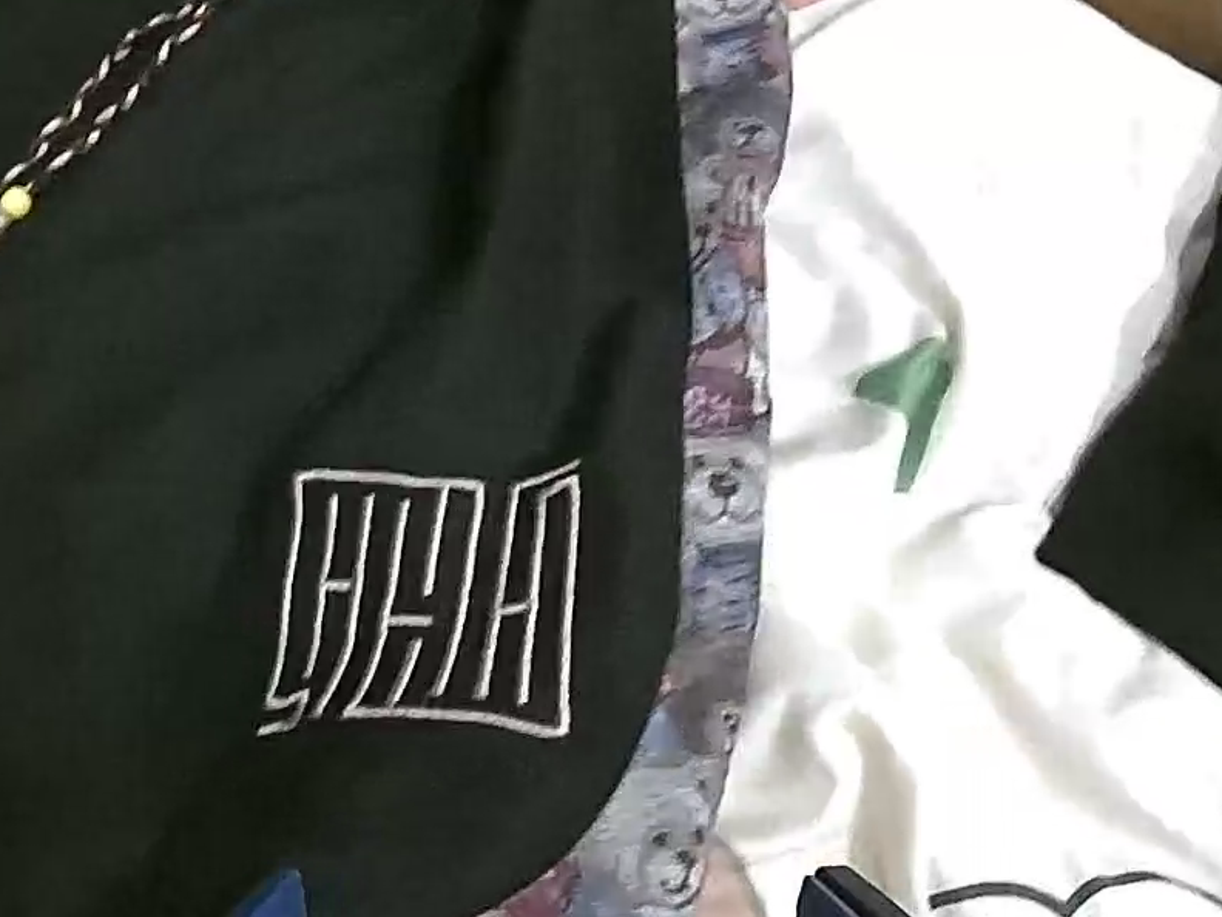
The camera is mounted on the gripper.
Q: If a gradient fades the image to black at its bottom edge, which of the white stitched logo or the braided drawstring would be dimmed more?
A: The white stitched logo
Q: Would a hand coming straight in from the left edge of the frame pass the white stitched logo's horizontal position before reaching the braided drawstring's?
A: No
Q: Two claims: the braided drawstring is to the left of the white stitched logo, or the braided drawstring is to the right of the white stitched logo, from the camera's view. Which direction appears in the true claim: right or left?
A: Left
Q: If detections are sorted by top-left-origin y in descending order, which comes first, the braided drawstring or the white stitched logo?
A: The white stitched logo
